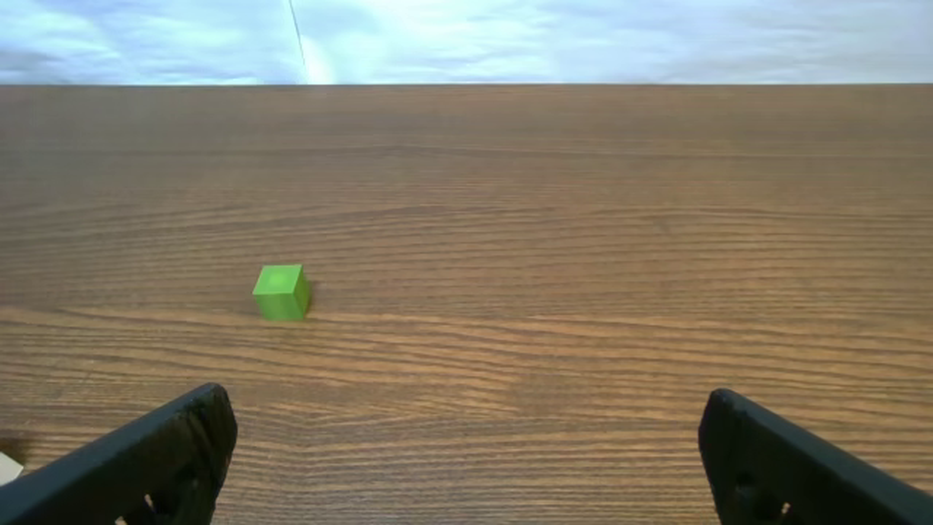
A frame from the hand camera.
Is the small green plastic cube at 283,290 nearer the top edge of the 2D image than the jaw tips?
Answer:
yes
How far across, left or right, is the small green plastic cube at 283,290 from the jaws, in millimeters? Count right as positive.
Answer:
-121
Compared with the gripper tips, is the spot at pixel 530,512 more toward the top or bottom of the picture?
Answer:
bottom
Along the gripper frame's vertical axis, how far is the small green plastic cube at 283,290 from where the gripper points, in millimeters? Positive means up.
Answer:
-86
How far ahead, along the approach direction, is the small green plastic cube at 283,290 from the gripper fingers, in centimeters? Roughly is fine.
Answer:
19
